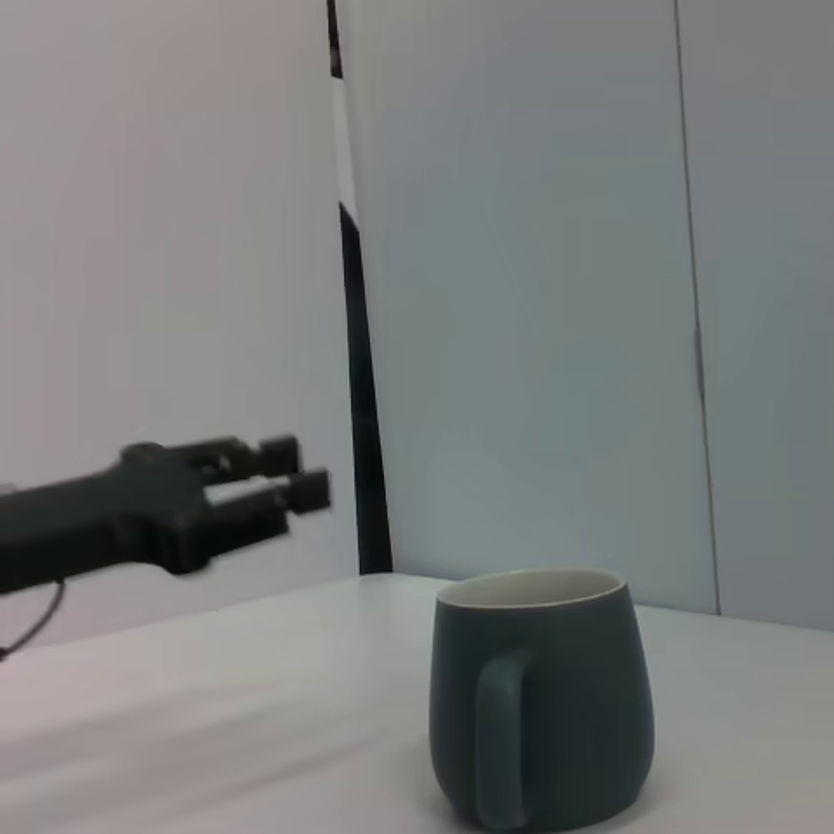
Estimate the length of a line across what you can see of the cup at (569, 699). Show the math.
Actual span: about 8.6 cm
Edges: (431, 699), (650, 699)
Span in pixels = 650 - 431 = 219 px
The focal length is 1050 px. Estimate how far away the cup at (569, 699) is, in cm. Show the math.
Depth = focal length * actual span / span in pixels = 1050 * 8.6 / 219 = 41.2 cm
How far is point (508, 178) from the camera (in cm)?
83.0
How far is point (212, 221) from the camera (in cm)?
86.2
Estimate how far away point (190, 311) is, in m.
0.849
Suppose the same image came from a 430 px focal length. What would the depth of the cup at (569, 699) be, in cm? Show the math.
Depth = focal length * actual span / span in pixels = 430 * 8.6 / 219 = 16.9 cm
